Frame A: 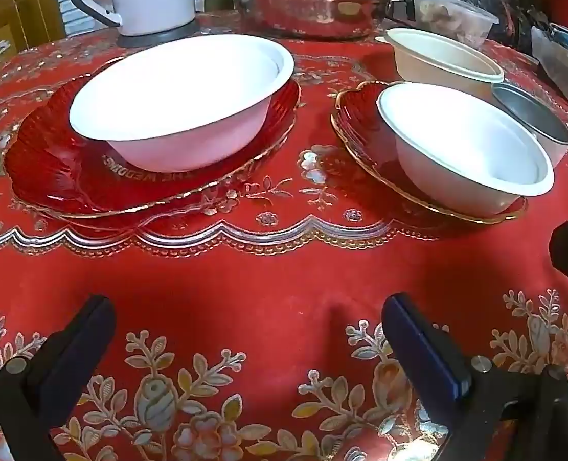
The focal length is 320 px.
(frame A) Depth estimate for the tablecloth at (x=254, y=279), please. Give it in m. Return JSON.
{"estimate_m": 0.157}
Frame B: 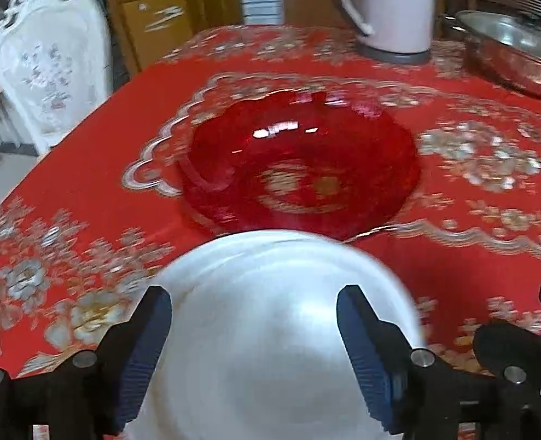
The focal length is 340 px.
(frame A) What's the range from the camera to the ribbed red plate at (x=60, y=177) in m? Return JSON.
{"estimate_m": 0.172}
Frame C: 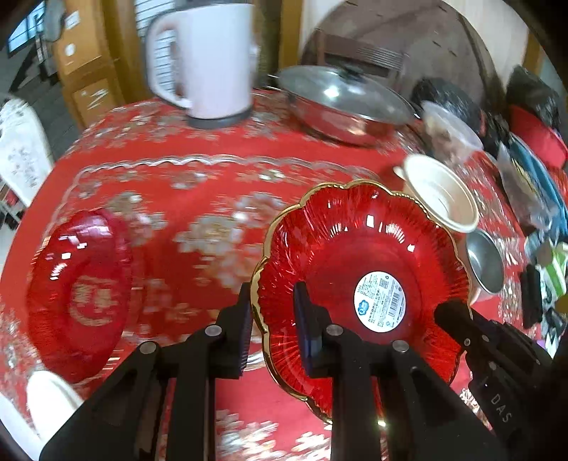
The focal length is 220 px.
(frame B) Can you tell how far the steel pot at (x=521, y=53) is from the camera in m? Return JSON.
{"estimate_m": 0.349}
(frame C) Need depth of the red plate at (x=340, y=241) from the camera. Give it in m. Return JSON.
{"estimate_m": 0.150}
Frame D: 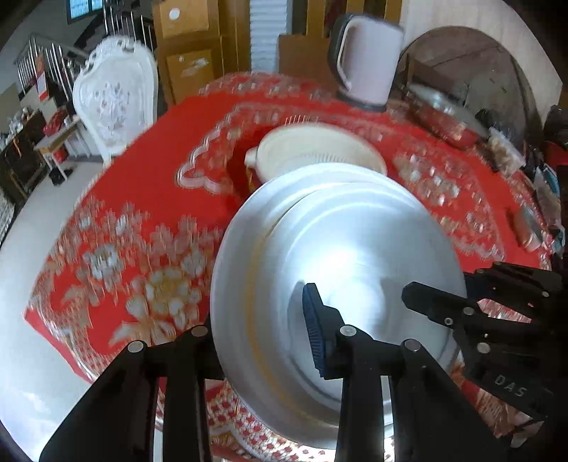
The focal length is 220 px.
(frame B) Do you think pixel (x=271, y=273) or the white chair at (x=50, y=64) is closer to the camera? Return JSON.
{"estimate": "pixel (x=271, y=273)"}
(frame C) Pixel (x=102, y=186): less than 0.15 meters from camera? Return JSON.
{"estimate": false}
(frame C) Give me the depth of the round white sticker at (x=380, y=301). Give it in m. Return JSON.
{"estimate_m": 0.129}
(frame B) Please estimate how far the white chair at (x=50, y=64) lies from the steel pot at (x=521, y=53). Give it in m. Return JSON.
{"estimate_m": 1.075}
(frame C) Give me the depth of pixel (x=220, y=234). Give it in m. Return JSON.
{"estimate_m": 0.244}
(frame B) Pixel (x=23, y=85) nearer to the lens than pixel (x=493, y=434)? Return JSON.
{"estimate": false}
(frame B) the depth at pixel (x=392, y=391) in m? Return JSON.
{"estimate_m": 0.071}
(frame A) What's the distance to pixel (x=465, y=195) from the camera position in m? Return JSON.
{"estimate_m": 0.146}
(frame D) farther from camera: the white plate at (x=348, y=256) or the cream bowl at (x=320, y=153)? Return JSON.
{"estimate": "cream bowl"}
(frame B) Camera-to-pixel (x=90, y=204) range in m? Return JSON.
{"estimate_m": 0.317}
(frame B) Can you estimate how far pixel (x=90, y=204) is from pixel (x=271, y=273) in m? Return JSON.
{"estimate_m": 0.230}
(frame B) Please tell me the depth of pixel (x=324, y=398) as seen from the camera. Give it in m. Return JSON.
{"estimate_m": 0.159}
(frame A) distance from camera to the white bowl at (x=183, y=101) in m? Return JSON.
{"estimate_m": 0.229}
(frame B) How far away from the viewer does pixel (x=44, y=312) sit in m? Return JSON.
{"estimate_m": 0.232}
